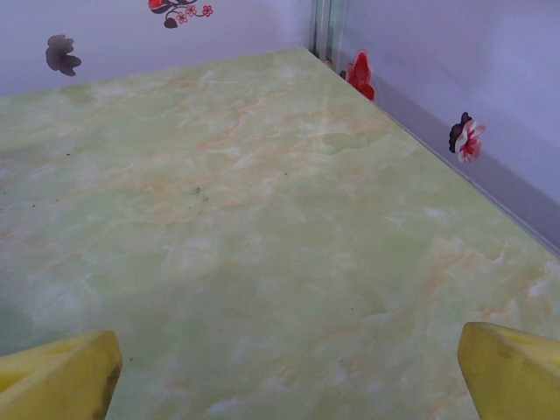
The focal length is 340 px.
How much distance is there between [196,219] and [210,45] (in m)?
0.284

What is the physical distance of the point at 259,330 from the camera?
0.173 m

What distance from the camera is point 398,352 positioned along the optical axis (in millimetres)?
165

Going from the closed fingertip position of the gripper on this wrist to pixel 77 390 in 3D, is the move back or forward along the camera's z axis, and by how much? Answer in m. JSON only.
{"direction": "back", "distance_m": 0.017}

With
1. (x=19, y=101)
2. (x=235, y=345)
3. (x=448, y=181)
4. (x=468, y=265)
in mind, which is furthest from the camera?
(x=19, y=101)

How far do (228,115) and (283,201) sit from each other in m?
0.124

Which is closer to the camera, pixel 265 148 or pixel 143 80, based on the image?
pixel 265 148

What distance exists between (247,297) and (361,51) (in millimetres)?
363

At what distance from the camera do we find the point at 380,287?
7.50 inches

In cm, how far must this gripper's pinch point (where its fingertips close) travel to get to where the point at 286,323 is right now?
8.6

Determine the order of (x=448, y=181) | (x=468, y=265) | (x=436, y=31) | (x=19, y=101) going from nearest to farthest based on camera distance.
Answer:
(x=468, y=265), (x=448, y=181), (x=436, y=31), (x=19, y=101)

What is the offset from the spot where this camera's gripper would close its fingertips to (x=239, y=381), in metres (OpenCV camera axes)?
(-0.022, 0.042, 0.063)

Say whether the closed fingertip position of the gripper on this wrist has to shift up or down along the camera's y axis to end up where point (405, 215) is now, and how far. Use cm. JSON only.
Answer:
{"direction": "up", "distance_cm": 3.3}

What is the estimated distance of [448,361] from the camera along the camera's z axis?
16.2 cm

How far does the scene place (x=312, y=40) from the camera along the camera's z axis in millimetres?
464

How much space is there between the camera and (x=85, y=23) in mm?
353

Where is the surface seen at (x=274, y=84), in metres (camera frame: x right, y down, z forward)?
(-0.009, -0.133, 0.360)

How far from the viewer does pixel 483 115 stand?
11.67 inches

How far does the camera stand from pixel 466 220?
225 mm

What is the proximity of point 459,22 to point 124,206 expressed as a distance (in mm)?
312

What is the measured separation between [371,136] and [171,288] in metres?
0.203

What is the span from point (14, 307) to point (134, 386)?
3.40 inches

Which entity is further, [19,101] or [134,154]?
[19,101]

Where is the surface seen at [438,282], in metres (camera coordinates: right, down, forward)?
(0.089, 0.041, 0.193)

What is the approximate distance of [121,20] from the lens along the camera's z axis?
364mm

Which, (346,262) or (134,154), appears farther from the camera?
(134,154)

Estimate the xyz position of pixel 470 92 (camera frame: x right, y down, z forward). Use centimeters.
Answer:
(16.8, -10.6, 30.1)
